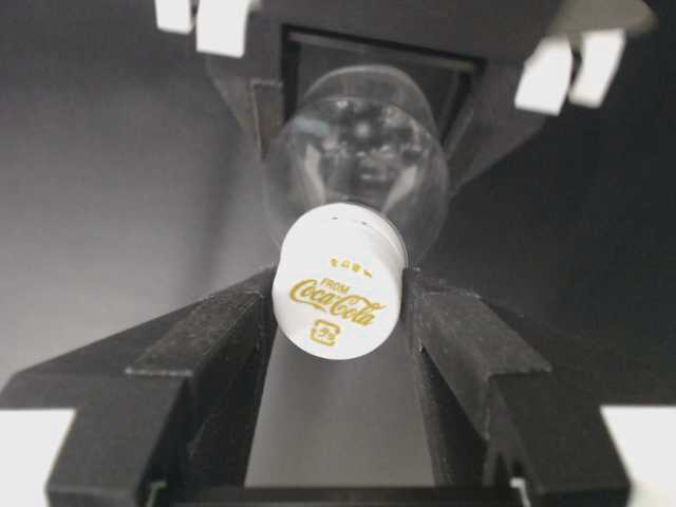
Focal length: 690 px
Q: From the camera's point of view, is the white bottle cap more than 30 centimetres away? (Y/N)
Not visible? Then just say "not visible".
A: N
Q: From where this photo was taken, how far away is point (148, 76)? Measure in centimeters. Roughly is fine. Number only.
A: 35
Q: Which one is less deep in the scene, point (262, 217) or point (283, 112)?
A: point (283, 112)
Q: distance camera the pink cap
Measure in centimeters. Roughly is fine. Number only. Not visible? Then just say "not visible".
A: not visible
